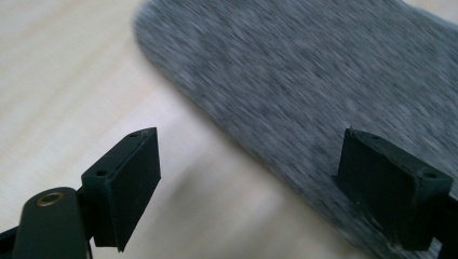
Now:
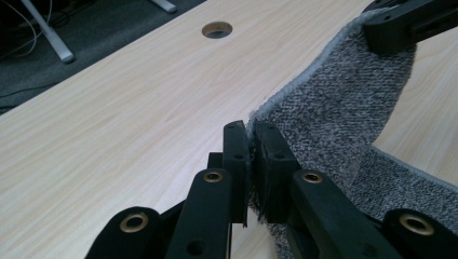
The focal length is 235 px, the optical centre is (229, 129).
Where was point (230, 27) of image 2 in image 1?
out of view
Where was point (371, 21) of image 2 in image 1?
moved
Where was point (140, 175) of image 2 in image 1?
[50, 52]
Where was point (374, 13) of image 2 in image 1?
moved
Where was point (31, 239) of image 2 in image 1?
out of view
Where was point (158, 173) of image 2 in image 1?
[78, 50]
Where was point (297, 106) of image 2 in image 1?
moved
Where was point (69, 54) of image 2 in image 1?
out of view
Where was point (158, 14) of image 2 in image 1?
out of view
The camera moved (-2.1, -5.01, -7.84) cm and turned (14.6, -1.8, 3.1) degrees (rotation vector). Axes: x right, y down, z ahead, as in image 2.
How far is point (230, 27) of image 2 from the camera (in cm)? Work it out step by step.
Match in image 1: out of view, so can't triangulate
Estimated depth ~ 38.8 cm
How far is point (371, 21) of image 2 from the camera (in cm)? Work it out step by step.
Match in image 1: it moved, so can't triangulate
Estimated depth ~ 13.2 cm
